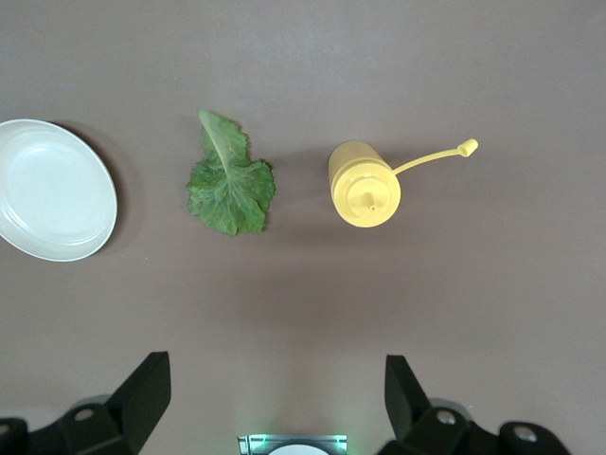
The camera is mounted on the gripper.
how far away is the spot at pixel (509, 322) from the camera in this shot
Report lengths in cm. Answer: 55.8 cm
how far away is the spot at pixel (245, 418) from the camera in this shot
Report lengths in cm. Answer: 64.9 cm
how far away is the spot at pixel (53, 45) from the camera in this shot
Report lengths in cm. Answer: 45.4 cm
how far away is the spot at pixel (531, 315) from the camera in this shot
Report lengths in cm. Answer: 55.3 cm
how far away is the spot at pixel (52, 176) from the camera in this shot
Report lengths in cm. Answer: 50.6 cm
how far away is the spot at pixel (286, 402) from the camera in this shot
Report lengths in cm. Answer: 63.2 cm
